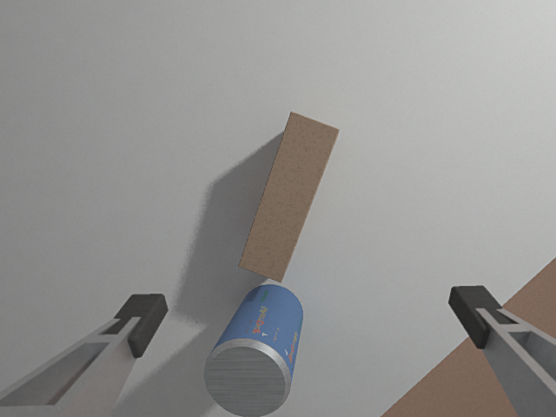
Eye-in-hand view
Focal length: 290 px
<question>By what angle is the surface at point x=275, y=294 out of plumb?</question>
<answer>around 0 deg</answer>
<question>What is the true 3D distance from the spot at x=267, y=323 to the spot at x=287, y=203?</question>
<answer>around 108 mm</answer>
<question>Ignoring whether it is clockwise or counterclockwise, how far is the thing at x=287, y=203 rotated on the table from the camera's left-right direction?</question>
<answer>around 71 deg</answer>
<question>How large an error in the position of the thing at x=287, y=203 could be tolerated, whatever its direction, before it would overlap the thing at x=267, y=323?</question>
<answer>around 32 mm</answer>
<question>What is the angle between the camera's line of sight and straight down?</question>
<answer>around 15 deg</answer>
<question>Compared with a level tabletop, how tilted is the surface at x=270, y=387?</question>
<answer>around 0 deg</answer>
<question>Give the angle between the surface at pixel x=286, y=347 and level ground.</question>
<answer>around 90 deg</answer>
